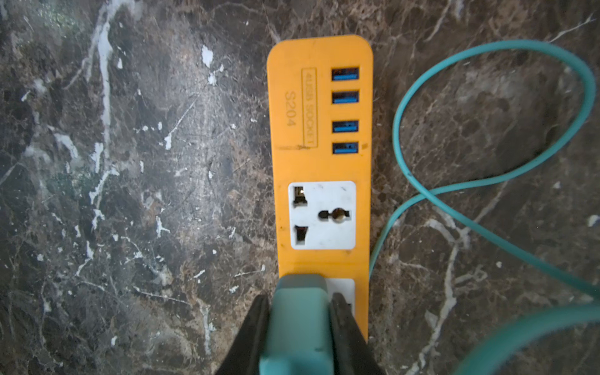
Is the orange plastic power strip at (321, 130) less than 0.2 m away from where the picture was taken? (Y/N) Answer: Y
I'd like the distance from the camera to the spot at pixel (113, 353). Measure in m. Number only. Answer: 0.172
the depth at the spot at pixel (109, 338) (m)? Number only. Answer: 0.170
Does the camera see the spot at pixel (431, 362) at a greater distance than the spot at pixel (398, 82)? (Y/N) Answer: Y
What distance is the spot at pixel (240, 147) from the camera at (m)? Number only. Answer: 0.135
